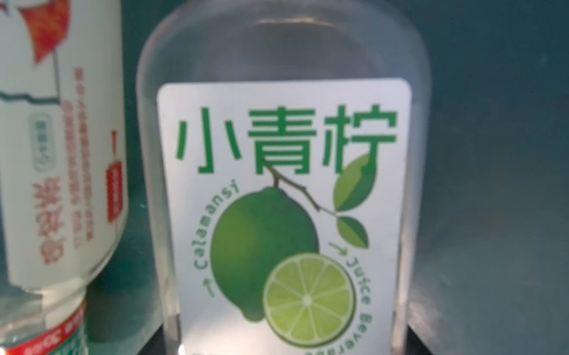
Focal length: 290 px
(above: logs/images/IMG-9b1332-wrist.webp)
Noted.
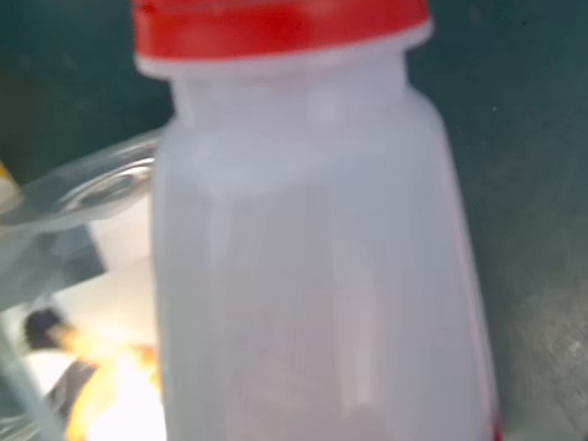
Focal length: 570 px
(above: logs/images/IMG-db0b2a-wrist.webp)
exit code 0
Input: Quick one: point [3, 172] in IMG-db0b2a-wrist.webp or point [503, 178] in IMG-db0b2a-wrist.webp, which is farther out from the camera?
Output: Point [3, 172] in IMG-db0b2a-wrist.webp.
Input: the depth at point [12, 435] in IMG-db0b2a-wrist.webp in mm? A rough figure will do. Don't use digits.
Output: One hundred seventy-three millimetres.
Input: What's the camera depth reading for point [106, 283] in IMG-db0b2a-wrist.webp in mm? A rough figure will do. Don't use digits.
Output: One hundred seventeen millimetres.
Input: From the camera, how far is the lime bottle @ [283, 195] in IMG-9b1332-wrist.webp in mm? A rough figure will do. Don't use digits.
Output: Sixty-five millimetres.
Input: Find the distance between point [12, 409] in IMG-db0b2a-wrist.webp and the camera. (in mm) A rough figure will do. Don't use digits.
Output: One hundred seventy millimetres.
